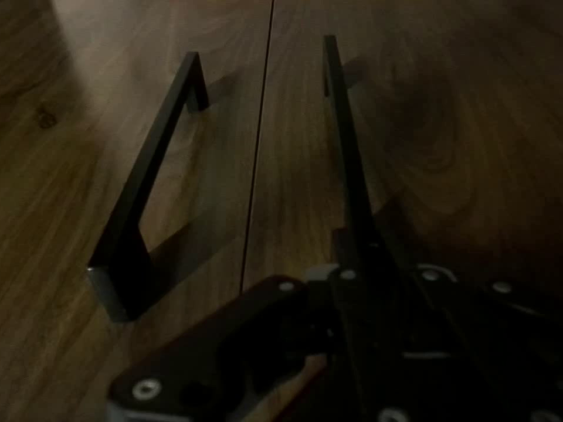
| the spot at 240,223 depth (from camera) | 0.222 m. |
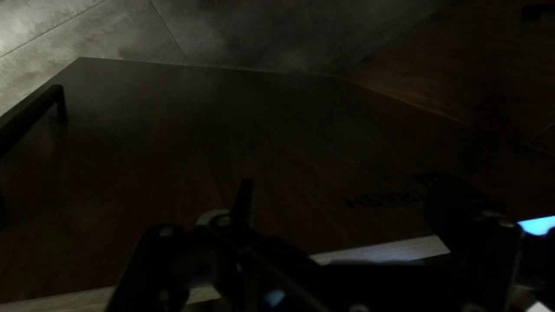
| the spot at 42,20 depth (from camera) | 0.704 m. |
